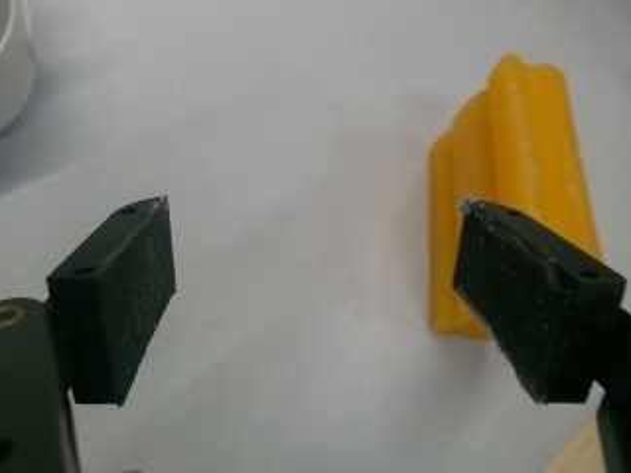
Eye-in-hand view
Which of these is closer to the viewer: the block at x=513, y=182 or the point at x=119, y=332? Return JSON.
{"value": "point at x=119, y=332"}
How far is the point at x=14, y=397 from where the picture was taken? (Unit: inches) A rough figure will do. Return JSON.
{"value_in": 2}
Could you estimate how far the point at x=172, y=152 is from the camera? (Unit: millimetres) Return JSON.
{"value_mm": 207}
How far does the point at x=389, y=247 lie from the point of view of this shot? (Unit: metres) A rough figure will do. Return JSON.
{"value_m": 0.21}
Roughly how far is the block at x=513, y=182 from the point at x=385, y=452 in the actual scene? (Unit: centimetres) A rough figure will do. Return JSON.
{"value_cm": 12}
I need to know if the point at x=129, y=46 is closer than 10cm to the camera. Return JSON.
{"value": false}
